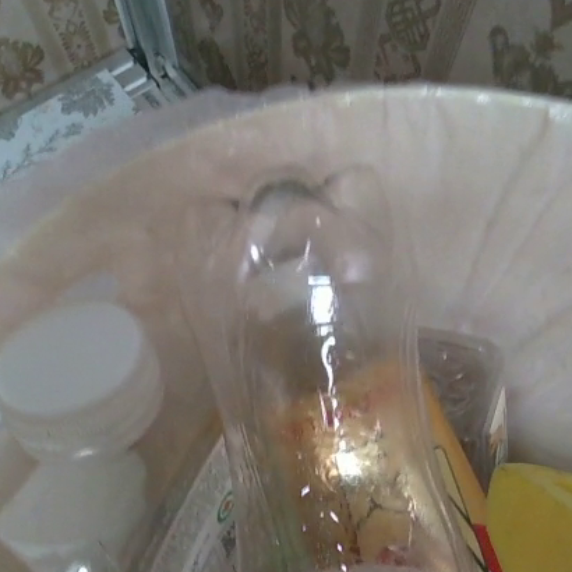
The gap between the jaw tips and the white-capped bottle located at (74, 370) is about 2.2 inches.
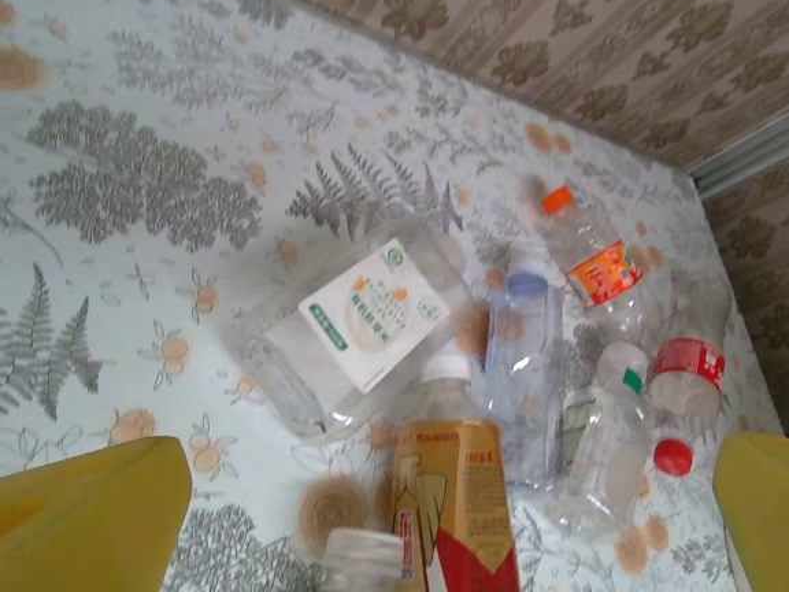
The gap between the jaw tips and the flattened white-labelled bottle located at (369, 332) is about 8.4 inches.
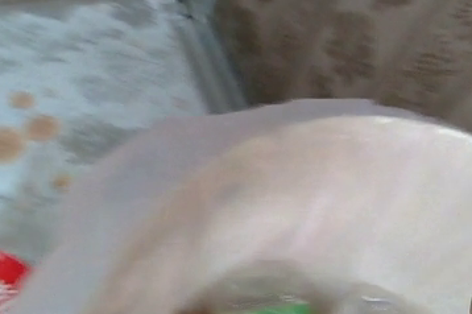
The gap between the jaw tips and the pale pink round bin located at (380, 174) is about 6.4 inches.
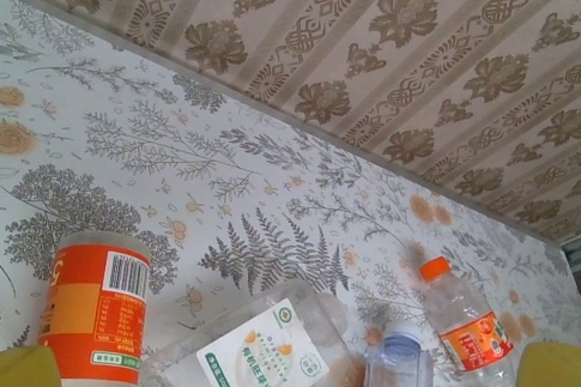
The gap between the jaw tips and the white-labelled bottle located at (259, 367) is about 8.9 inches.
